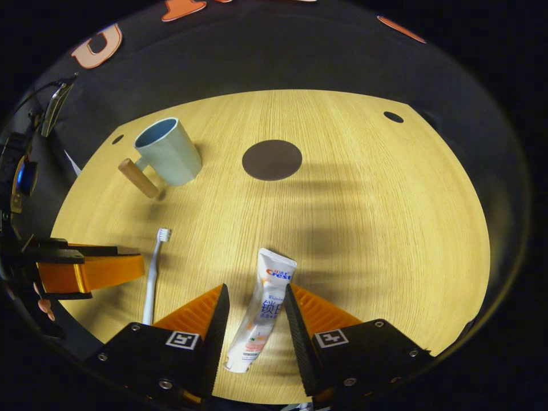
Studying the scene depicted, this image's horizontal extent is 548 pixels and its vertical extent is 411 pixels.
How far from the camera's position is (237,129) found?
35.1 cm

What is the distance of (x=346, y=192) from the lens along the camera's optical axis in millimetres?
247

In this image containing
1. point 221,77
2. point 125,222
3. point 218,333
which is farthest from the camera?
point 221,77

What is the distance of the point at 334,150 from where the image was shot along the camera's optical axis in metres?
0.292

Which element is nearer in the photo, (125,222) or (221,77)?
(125,222)

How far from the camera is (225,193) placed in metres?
0.262

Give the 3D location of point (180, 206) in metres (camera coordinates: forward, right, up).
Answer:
(0.256, -0.143, -0.002)

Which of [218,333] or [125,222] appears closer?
[218,333]

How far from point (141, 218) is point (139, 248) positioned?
0.062m

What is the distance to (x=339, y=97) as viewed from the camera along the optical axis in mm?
399

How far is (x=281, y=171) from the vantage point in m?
0.275

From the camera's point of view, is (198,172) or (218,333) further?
(198,172)

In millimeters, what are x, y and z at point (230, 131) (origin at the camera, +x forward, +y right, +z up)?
(351, -88, 180)

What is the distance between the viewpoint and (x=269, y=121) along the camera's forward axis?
0.355 meters

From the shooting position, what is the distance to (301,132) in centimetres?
32.6

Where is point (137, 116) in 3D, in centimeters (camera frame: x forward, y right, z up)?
(47.7, -50.5, 39.9)

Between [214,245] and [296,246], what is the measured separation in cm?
10.3

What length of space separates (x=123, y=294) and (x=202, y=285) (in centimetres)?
15.2

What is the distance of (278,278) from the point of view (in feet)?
0.552

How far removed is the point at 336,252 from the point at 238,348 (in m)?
0.162

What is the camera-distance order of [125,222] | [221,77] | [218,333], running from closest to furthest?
[218,333]
[125,222]
[221,77]

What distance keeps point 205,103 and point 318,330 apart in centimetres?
61.9

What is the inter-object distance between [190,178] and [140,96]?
1.657ft
